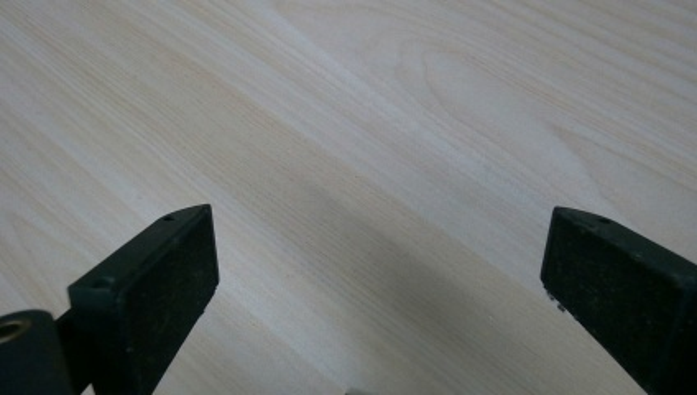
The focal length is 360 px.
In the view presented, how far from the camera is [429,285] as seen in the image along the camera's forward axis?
15.5cm

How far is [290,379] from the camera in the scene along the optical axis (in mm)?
154

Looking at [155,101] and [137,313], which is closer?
[137,313]

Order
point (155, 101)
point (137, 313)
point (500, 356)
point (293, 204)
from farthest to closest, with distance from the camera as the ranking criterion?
point (155, 101) > point (293, 204) > point (500, 356) > point (137, 313)

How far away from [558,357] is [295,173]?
0.452 ft

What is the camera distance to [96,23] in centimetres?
20.8

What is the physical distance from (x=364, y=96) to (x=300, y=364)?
0.128 metres

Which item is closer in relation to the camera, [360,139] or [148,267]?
[148,267]

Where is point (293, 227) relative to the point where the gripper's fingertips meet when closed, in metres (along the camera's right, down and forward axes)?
(-0.034, 0.006, 0.056)

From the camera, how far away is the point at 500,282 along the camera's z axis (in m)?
0.152

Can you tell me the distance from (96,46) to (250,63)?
0.096 meters

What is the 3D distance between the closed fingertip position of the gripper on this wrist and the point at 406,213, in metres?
0.054

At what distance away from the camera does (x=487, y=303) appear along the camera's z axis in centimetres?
15.0

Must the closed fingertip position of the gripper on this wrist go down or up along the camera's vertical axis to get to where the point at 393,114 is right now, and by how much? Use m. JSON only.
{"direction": "up", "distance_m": 0.049}

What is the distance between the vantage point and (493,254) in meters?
0.155

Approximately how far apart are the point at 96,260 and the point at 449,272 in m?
0.171

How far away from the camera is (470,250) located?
15.6 cm

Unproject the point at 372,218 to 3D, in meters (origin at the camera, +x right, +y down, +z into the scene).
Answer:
(0.012, 0.009, 0.164)

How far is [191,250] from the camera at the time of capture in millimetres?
79

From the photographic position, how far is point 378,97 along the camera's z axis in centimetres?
17.7

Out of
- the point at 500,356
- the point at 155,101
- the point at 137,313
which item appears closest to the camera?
the point at 137,313

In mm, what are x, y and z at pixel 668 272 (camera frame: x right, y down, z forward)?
(57, 13, 62)

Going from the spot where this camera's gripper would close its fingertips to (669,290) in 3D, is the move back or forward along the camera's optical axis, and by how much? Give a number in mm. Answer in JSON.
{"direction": "back", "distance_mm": 51}

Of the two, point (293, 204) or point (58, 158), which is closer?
point (293, 204)

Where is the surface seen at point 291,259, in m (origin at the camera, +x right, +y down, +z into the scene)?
(-0.025, 0.028, 0.165)

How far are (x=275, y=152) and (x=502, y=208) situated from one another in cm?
11.0

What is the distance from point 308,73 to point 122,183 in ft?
0.368
